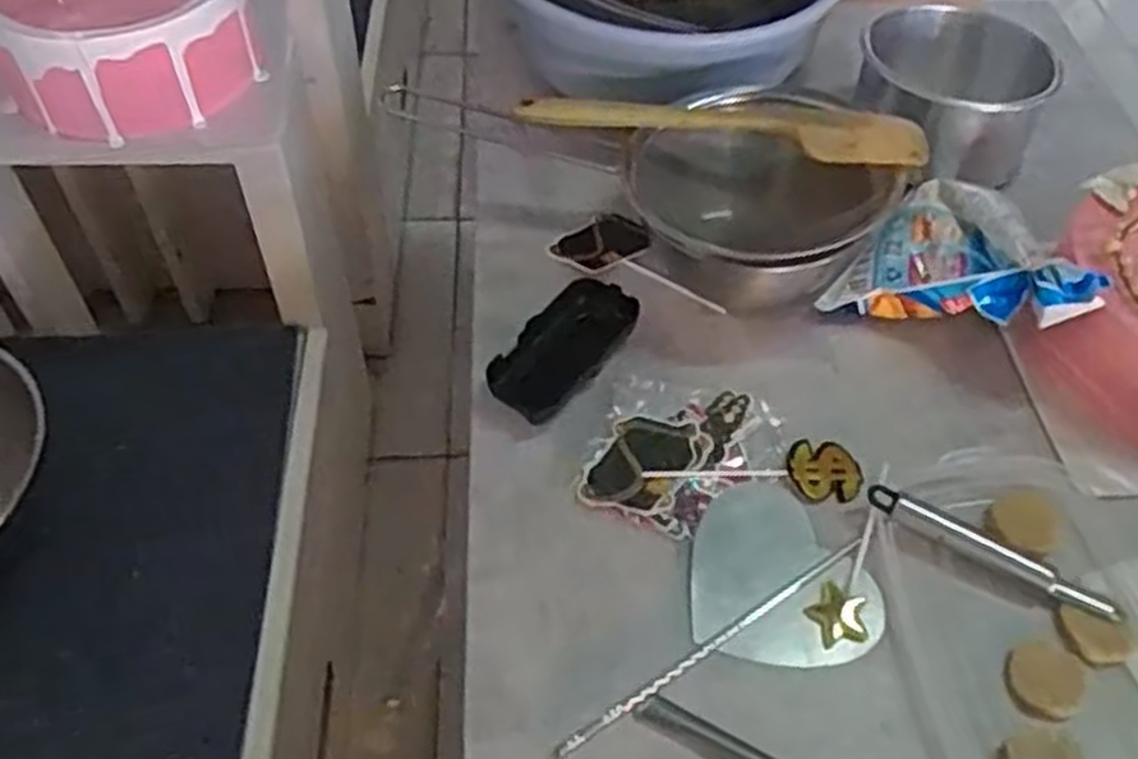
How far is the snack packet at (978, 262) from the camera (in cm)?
61.8
